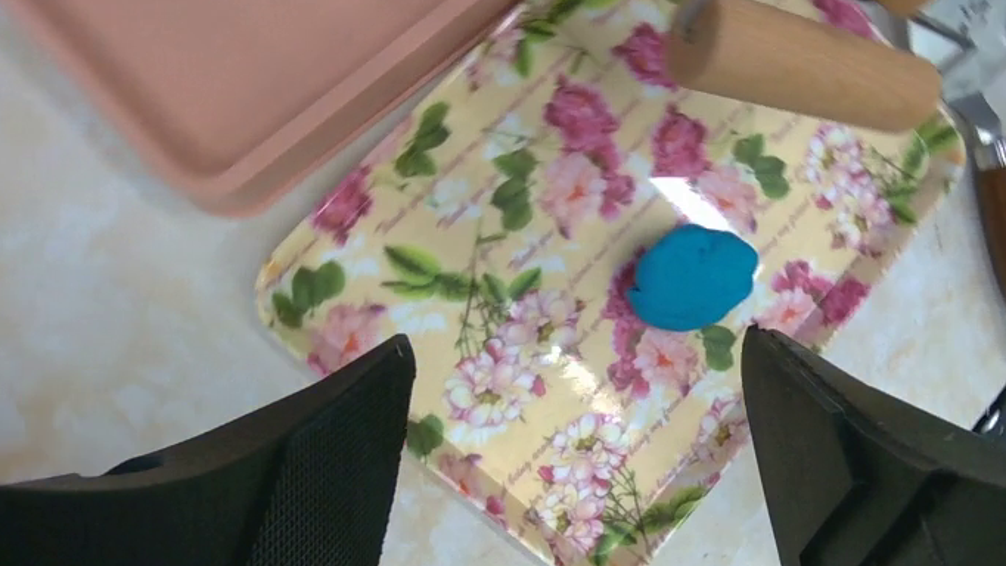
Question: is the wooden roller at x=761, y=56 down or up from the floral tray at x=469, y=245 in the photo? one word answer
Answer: up

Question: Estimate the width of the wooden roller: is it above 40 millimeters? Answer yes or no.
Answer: no

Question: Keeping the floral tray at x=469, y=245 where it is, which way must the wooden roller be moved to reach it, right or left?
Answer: left

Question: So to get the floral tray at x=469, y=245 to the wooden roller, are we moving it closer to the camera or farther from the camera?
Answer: closer

